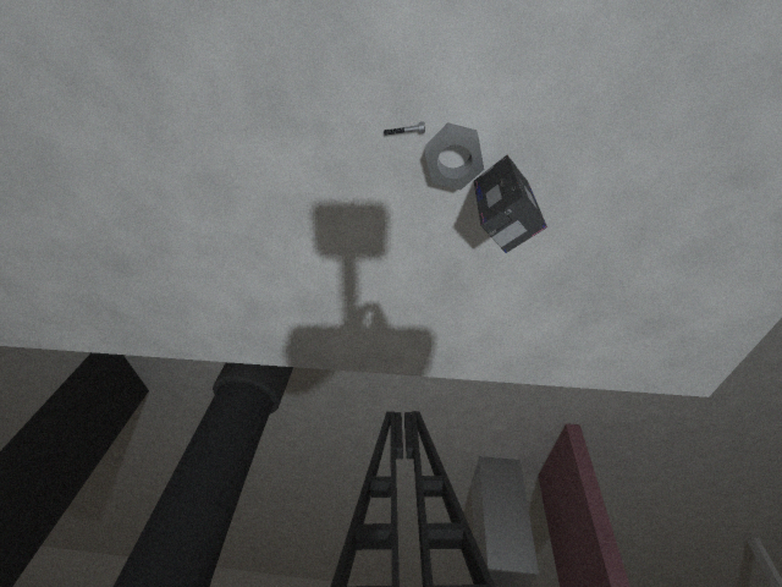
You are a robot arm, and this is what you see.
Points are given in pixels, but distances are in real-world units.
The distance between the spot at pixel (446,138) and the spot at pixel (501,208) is 7 cm.
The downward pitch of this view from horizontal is 49°.
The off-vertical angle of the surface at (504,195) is 0°.
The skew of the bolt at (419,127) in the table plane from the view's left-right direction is 9°.
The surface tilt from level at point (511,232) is 0°.
